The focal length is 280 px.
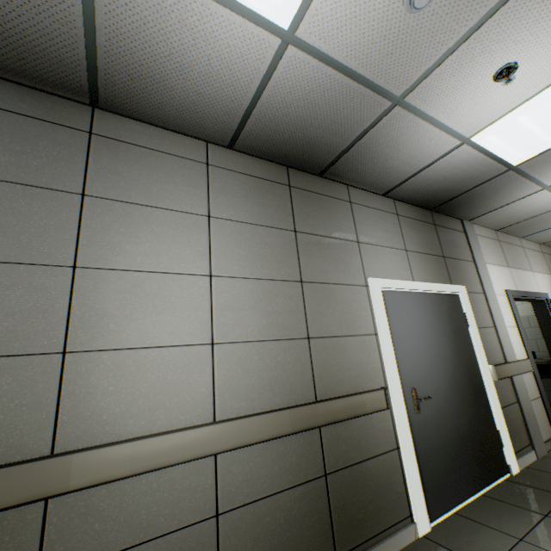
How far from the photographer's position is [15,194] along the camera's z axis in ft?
5.19

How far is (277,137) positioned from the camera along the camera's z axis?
2.36 m

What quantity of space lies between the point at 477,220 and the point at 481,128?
7.95 feet

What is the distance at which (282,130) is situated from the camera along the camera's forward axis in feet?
7.52

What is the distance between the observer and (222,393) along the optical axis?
1.82 meters

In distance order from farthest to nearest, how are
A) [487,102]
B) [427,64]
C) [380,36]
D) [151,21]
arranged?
[487,102]
[427,64]
[380,36]
[151,21]

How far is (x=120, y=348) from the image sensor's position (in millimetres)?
1617

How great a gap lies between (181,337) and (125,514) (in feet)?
3.01

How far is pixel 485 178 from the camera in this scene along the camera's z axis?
3.27 metres

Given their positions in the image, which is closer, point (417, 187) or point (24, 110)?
point (24, 110)

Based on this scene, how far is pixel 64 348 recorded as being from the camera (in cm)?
149

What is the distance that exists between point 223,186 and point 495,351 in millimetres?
4087

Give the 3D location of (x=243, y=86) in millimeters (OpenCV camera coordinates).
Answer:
(-222, -1300, 1895)

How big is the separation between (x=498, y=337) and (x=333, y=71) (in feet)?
13.2

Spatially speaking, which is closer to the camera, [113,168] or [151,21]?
[151,21]

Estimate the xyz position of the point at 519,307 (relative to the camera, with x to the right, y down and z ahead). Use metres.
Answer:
(5.36, 0.71, 6.05)

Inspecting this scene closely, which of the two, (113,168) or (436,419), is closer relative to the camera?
(113,168)

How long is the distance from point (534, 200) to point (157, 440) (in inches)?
210

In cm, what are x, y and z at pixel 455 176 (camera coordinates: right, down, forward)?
(207, -114, 316)

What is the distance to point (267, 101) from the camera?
202cm

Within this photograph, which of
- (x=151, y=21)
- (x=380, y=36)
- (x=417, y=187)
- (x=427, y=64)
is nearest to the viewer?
(x=151, y=21)

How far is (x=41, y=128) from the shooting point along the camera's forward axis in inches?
69.0

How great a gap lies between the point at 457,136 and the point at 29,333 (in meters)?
3.57
